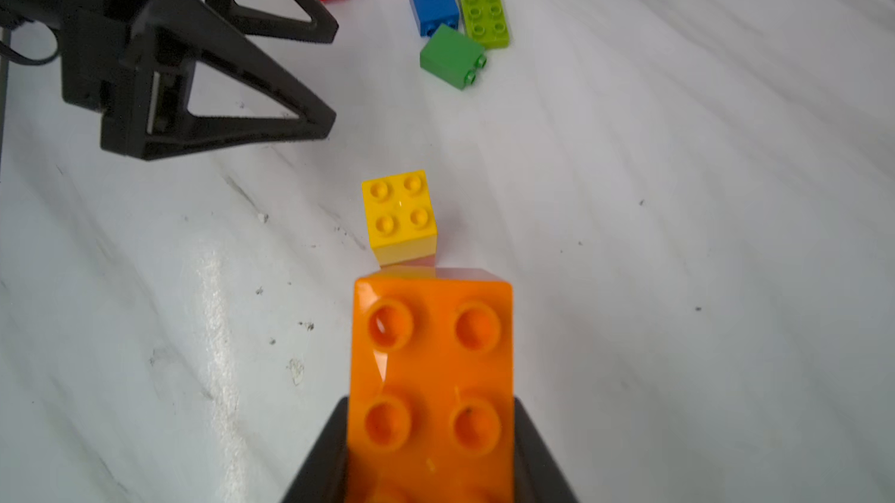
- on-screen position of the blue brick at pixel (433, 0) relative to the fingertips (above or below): Above
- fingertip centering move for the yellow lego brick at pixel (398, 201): Left by 15 mm / up by 4 mm
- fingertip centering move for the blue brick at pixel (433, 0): Right by 3 mm / up by 79 mm
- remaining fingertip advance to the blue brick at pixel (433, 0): 278 mm
